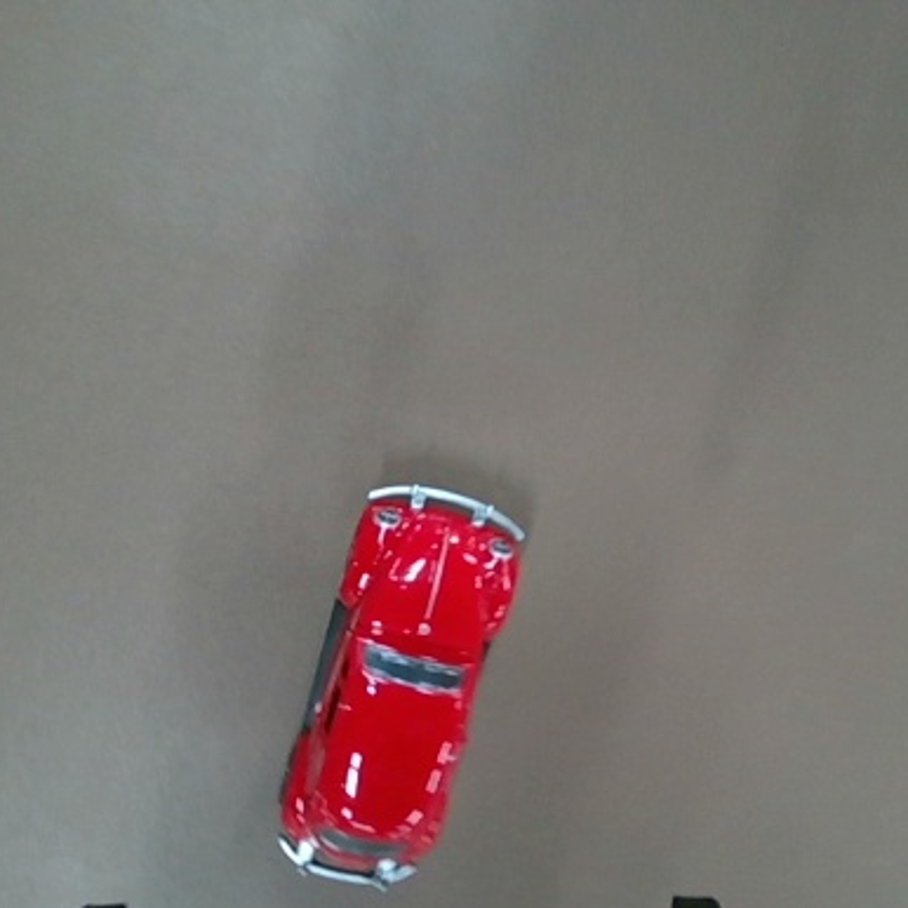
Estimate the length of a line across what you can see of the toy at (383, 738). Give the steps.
True span ≈ 11.6 cm
Edge pixels: (344, 878), (455, 492)
Apparent span = √((455 − 344)² + (878 − 492)²) = 402 px
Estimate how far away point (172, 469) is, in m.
0.242
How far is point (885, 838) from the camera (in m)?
0.301
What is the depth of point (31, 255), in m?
0.225
